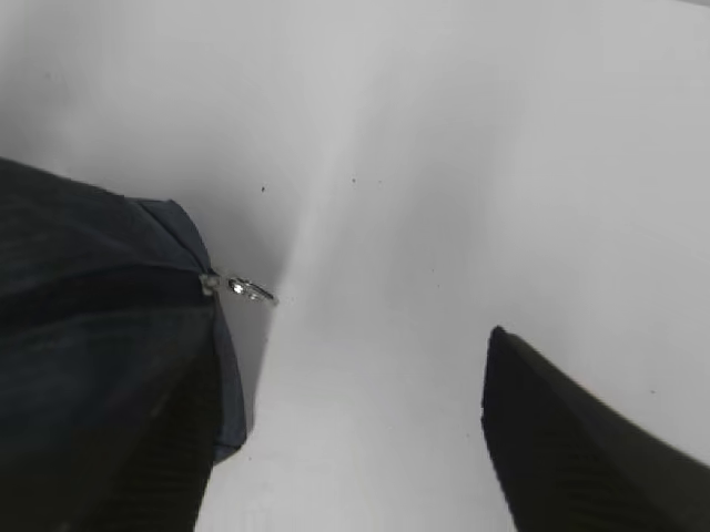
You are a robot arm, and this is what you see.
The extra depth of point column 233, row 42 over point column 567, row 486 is 25.1 centimeters.
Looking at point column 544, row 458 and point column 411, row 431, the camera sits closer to point column 544, row 458.
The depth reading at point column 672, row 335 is 27.0 centimeters.
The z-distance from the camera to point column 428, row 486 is 25.3 centimeters.
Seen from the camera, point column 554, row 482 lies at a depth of 8.5 centimeters.
